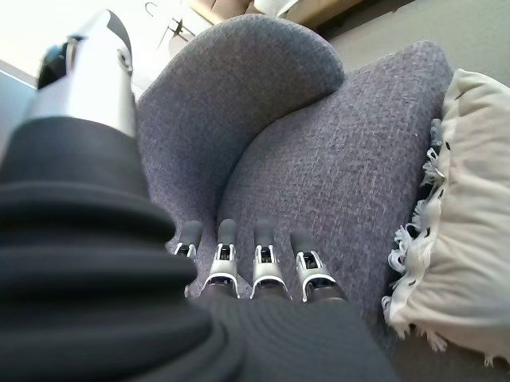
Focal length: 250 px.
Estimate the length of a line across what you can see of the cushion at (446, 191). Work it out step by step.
Real span ≈ 37.9 cm
Opposite edges: (446, 92), (446, 339)
Apparent span = 339 - 92 = 247 px
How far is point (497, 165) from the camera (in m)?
0.34
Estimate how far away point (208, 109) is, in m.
0.83
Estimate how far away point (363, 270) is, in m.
0.37
